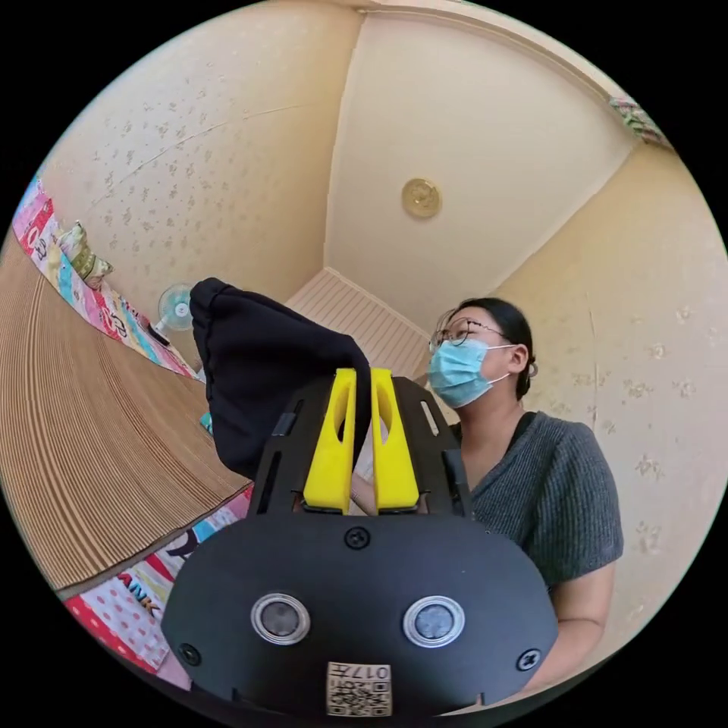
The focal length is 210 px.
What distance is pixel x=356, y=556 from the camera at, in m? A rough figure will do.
0.04 meters, roughly.
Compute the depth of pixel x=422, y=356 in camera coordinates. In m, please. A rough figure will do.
Roughly 3.61 meters from the viewpoint.
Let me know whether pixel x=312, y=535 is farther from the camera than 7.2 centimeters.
No.
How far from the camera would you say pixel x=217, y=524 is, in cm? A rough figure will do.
43 centimeters, roughly.
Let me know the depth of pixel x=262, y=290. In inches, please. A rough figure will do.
101 inches or so.
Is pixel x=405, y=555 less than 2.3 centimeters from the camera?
No.
